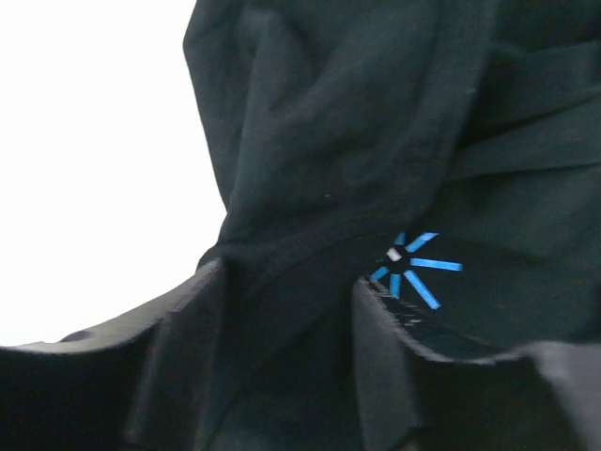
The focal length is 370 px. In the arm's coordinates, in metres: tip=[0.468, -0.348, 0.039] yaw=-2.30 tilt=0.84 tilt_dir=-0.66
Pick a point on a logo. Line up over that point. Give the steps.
Logo: pixel (399, 254)
Where the gripper would land: (284, 271)
Error right in the image: about 0.049 m
Error up in the image: about 0.007 m
Image right, in the arm's axes = (cos(yaw), sin(yaw)) = (cos(-2.30), sin(-2.30)) = (-0.666, -0.746)
Image up, in the arm's axes = (-sin(yaw), cos(yaw)) = (0.746, -0.666)
Move = error right * image right + error up * image up = 0.049 * (-0.666, -0.746) + 0.007 * (0.746, -0.666) = (-0.027, -0.041) m
Target = tip + move = (0.468, -0.348) + (-0.027, -0.041) = (0.441, -0.389) m
Length of the move = sqrt((-0.027)^2 + (-0.041)^2) = 0.049 m
Already lined up (within 0.02 m)? 0.049 >= 0.02, so no
